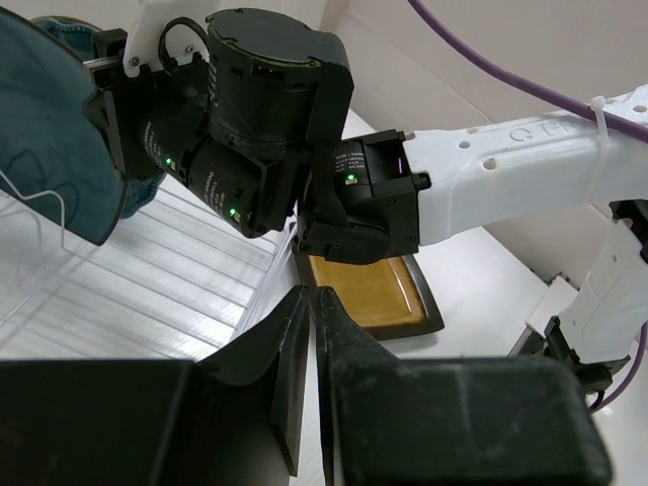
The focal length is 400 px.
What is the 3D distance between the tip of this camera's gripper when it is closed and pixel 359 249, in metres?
0.096

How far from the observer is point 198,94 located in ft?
0.793

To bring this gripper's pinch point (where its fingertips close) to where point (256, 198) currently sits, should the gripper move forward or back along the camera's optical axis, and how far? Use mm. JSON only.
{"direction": "forward", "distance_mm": 69}

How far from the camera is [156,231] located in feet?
1.619

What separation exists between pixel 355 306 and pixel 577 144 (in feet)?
1.131

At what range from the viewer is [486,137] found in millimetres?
241

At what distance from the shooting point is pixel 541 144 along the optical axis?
23.0cm

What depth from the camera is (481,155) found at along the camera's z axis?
0.762 ft

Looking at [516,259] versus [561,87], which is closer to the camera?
[561,87]

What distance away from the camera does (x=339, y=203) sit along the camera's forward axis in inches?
8.85

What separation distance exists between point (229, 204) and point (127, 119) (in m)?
0.088

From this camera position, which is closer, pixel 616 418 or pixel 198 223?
pixel 198 223

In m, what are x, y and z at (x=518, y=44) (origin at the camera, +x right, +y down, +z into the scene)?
(0.337, -0.360, 0.688)

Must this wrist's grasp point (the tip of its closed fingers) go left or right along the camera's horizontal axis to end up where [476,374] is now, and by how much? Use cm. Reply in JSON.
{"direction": "right", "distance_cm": 1.8}

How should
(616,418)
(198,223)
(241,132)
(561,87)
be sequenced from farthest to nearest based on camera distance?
1. (561,87)
2. (616,418)
3. (198,223)
4. (241,132)

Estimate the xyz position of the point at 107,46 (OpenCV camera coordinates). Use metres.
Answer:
(-0.123, -0.114, 0.221)

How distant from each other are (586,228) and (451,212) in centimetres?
63.2

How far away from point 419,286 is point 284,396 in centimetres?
51.5

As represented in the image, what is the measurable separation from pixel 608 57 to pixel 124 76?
0.712 m

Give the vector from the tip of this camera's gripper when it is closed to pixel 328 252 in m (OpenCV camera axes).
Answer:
(0.007, -0.014, 0.092)

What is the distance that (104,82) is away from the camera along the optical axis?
222 millimetres

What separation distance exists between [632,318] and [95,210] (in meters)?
0.535

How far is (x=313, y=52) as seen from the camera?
7.09 inches

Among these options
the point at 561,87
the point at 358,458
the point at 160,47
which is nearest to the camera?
the point at 358,458

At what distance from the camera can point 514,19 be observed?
67.8cm

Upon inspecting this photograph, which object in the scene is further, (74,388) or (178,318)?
(178,318)

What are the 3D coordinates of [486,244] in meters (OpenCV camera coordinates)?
(0.307, -0.008, 0.759)
